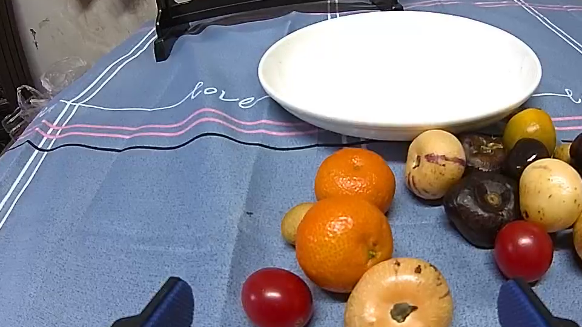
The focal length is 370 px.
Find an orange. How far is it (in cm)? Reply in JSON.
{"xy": [344, 243], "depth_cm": 15.5}
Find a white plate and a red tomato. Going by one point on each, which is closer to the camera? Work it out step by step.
White plate: pixel (399, 80), depth ≈ 33.7 cm
Red tomato: pixel (277, 300), depth ≈ 14.8 cm
Compare the depths: 14.8 < 33.7
Closer: red tomato
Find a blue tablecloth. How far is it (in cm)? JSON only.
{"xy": [101, 212], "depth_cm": 22.3}
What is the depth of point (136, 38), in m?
0.518
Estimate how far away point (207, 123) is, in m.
0.284
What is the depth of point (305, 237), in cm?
16.1
